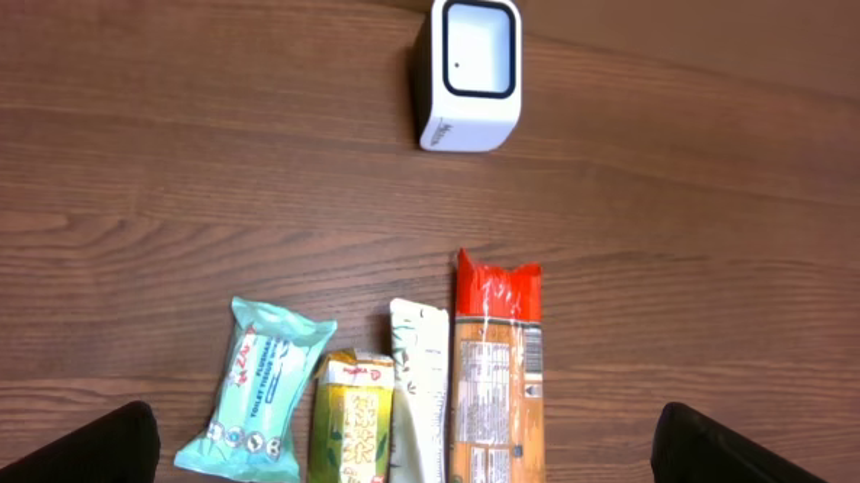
the packet @ (242, 450) from fingertips, gripper axes	10.9 cm left, 19.2 cm down and 16.7 cm forward
